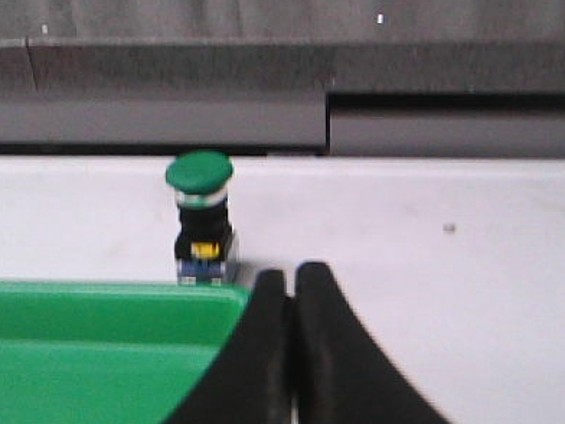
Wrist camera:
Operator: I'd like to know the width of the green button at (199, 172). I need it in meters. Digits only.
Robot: 0.036
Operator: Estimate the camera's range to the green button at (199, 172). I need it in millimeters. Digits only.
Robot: 389
